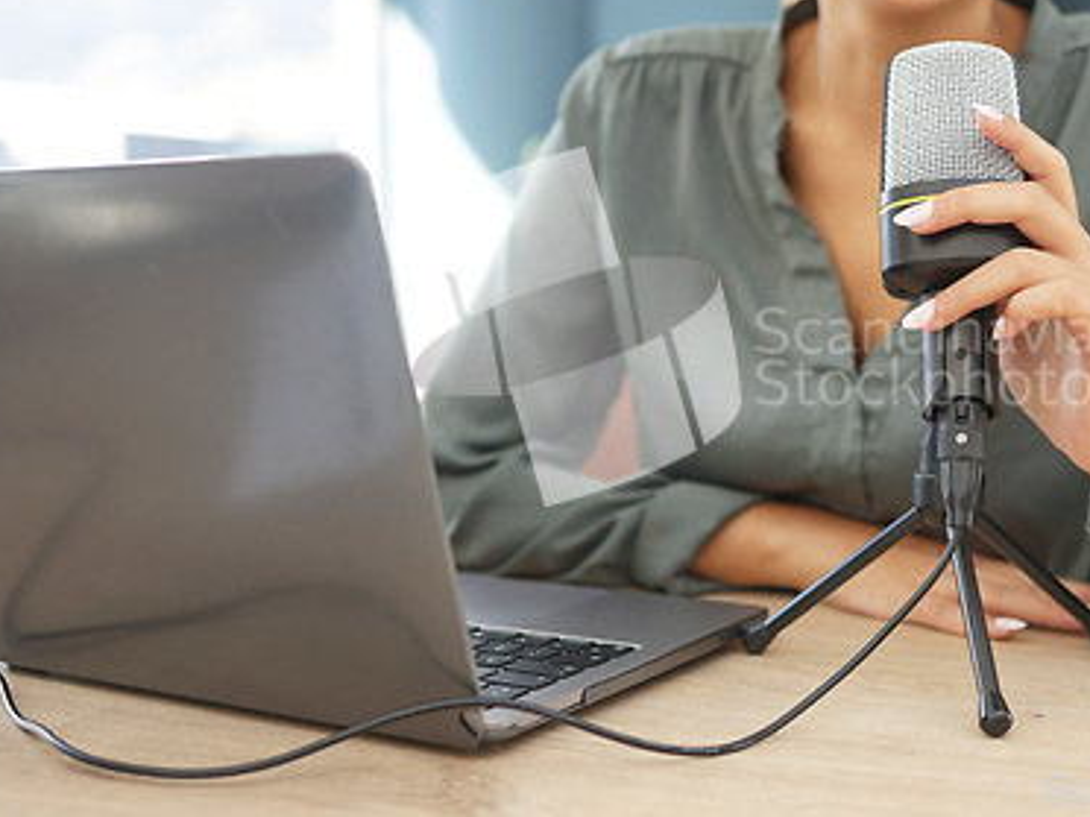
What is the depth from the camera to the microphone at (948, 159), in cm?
74.6
